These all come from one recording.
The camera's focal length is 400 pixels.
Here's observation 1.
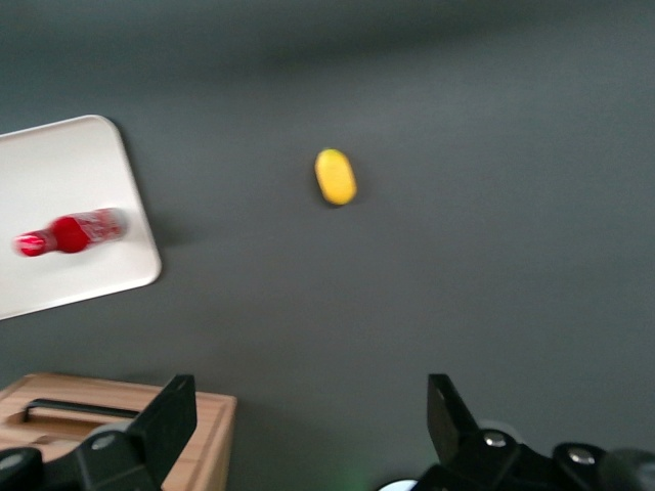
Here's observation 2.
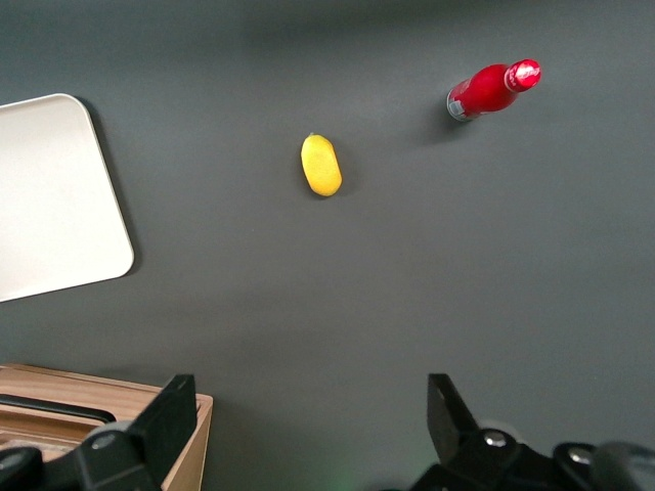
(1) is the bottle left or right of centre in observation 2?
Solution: right
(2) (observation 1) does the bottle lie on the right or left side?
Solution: left
